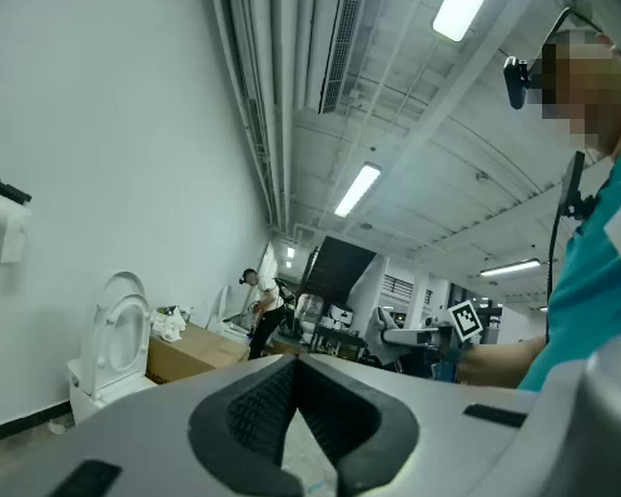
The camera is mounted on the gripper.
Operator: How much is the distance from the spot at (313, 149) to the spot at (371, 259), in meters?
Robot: 2.81
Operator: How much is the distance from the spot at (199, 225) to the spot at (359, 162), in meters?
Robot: 1.88
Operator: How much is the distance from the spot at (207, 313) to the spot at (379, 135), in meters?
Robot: 2.86
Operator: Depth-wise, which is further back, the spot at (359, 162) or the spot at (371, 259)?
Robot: spot at (371, 259)
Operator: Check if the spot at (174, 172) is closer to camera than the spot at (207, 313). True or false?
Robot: true
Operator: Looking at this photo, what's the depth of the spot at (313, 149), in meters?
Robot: 2.18
